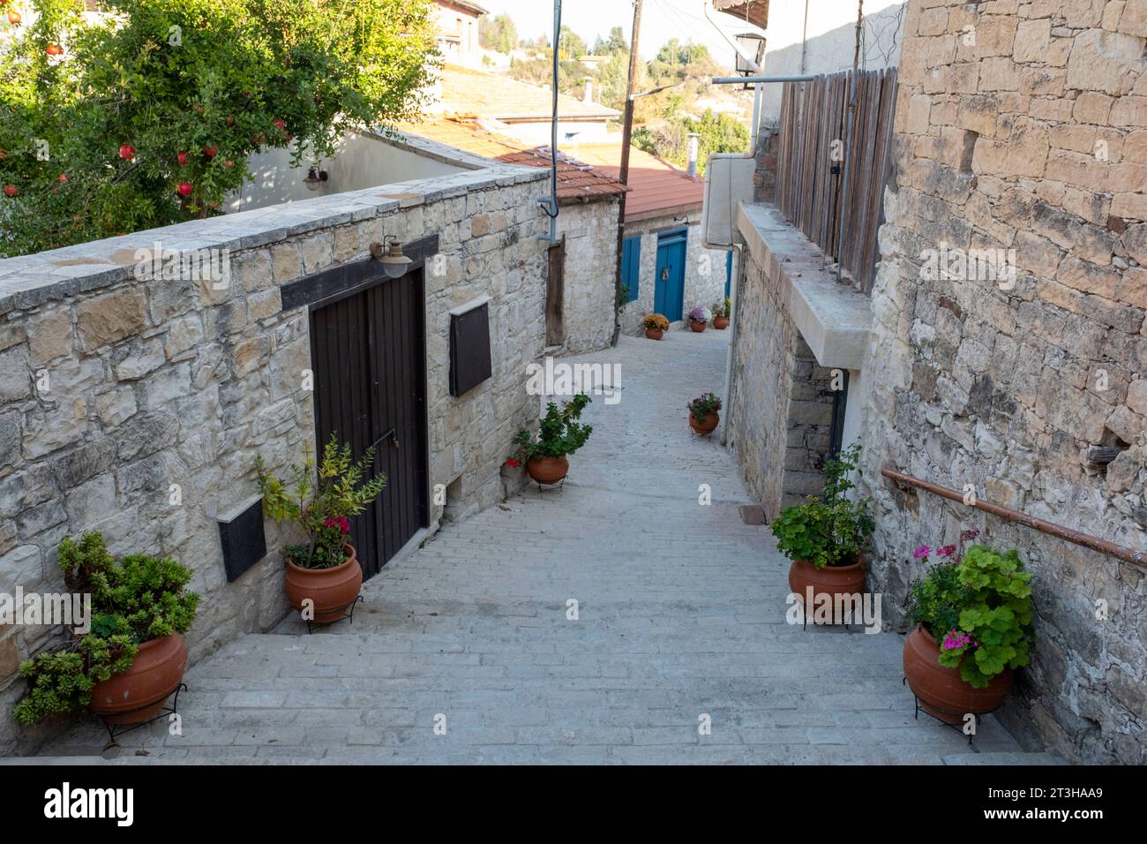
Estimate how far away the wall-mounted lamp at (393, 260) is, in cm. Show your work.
Opposite edges: (373, 242), (401, 277)
Actual size ≈ 26.5 cm
Size in the image = √((401 - 373)² + (277 - 242)²) = 45 px
Focal length ≈ 980 px
Distance = focal length · actual size / size in the image = 980 · 26.5 / 45 = 577.1 cm
